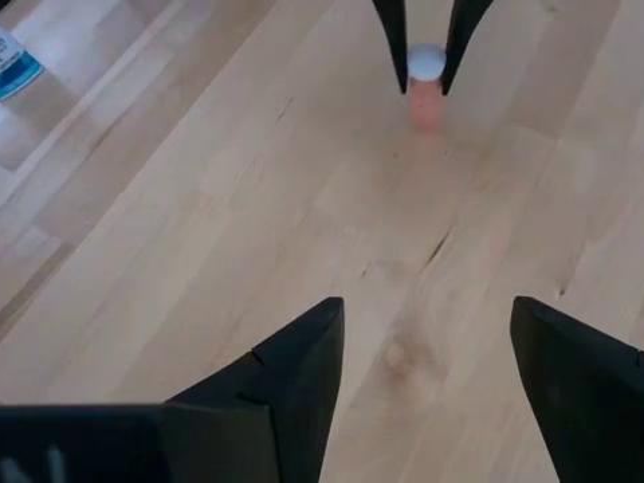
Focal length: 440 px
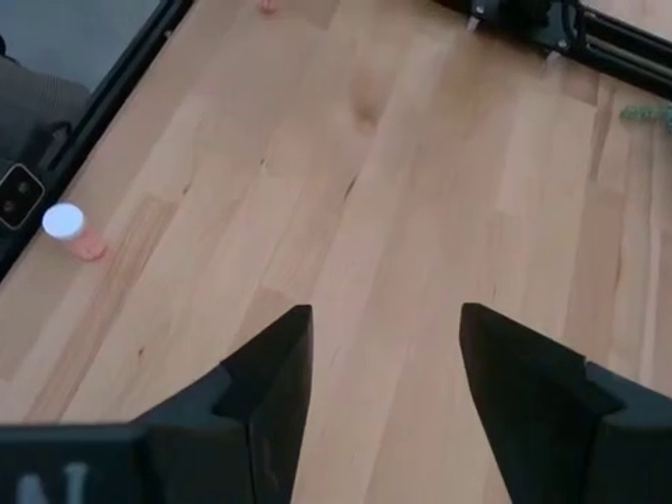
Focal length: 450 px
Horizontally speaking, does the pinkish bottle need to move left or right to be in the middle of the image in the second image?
Right
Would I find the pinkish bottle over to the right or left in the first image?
Right
